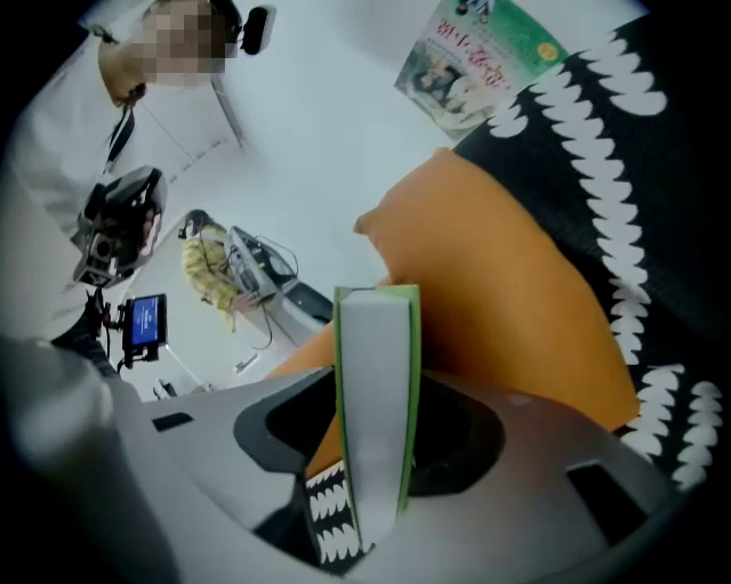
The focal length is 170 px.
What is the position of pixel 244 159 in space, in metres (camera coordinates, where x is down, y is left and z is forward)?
(-1.672, 1.594, 1.651)

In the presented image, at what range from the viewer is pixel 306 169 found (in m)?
1.029

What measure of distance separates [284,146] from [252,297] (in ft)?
3.815

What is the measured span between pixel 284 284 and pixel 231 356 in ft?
4.873

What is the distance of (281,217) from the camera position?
1.800 metres

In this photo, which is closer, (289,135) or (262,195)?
(289,135)

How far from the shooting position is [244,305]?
0.739m

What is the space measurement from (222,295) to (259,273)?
233 millimetres

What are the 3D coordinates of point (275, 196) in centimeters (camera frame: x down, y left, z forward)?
(-108.1, 109.2, 178.2)

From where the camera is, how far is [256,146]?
1360 millimetres

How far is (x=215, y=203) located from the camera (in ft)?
5.214

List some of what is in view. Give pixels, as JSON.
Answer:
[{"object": "book", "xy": [371, 376]}]

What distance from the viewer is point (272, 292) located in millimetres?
770

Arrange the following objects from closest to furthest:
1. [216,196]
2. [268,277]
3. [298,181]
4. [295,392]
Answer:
1. [295,392]
2. [268,277]
3. [298,181]
4. [216,196]

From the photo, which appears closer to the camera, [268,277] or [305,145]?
[268,277]

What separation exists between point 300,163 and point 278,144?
0.353 metres

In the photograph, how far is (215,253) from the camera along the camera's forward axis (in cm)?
70.2

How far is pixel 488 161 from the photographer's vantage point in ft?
0.480
